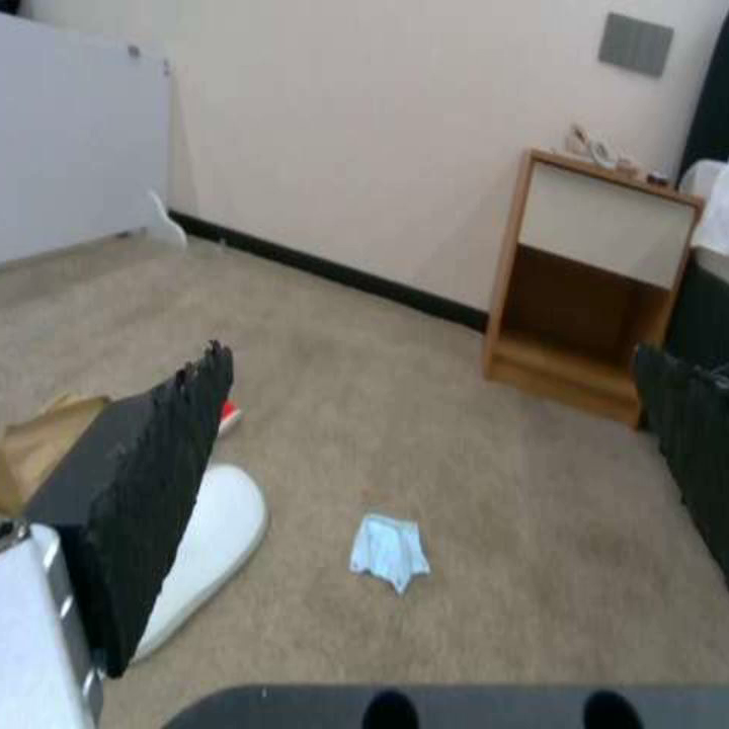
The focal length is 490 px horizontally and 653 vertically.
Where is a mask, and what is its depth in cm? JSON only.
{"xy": [388, 548], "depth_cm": 70.5}
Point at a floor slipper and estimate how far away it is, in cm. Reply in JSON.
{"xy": [208, 551], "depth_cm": 59.7}
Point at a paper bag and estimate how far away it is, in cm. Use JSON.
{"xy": [26, 457], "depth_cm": 61.1}
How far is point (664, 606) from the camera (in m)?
0.746
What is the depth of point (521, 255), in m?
1.445
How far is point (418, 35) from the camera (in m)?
1.406
